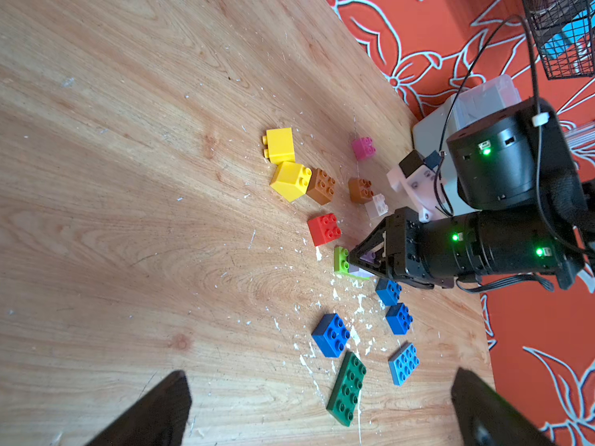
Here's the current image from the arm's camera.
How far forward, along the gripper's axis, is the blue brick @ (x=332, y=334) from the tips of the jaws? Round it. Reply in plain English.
Ignoring sideways offset, the blue brick @ (x=332, y=334) is ahead of the fingertips along the gripper's pointing direction by 16 centimeters.
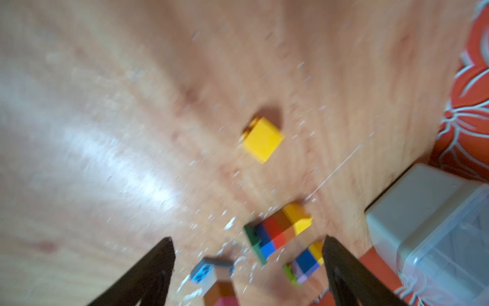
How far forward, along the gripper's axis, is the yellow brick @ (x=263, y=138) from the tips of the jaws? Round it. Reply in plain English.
Ignoring sideways offset, the yellow brick @ (x=263, y=138) is ahead of the fingertips along the gripper's pointing direction by 9 centimeters.
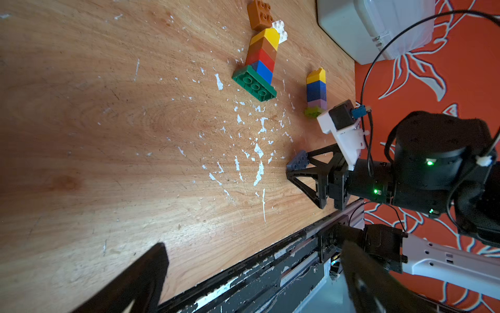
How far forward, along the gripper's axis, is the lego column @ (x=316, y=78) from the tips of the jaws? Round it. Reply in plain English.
Ignoring sideways offset, the lego column @ (x=316, y=78) is ahead of the fingertips along the gripper's pointing direction by 35 centimeters.
